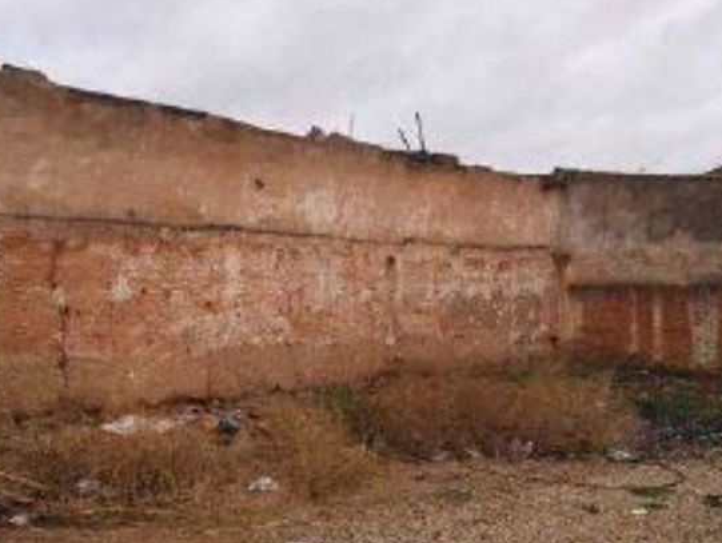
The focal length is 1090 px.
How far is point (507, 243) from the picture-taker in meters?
15.0

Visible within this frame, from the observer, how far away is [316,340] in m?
12.4

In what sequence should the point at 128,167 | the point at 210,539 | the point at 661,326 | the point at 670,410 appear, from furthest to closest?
the point at 661,326 > the point at 670,410 > the point at 128,167 > the point at 210,539

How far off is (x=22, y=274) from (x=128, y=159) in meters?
1.62

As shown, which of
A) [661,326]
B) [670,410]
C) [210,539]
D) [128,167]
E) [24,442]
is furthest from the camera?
[661,326]

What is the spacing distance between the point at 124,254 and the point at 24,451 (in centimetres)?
267

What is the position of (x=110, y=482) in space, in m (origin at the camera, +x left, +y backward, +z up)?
(1.83, -7.90, -1.53)

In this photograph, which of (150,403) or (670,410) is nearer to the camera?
(150,403)

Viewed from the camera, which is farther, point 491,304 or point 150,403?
point 491,304

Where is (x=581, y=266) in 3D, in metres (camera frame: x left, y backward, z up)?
(-3.19, -15.91, 0.08)

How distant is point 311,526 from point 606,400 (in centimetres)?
630

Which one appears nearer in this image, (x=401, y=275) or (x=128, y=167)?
(x=128, y=167)

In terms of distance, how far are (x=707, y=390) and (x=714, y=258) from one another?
196 centimetres

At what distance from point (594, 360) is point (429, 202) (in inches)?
146

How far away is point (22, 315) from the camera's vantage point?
9.42 meters

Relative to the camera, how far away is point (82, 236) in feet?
32.5

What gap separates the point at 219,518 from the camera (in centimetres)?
756

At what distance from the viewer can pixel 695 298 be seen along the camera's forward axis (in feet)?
50.8

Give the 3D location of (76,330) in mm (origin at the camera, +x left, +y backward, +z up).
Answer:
(2569, -9837, -531)

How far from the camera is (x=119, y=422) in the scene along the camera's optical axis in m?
9.80

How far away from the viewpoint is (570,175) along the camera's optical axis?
52.0 feet

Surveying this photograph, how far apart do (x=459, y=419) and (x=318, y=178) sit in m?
3.34

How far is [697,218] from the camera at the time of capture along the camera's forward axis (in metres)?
15.6
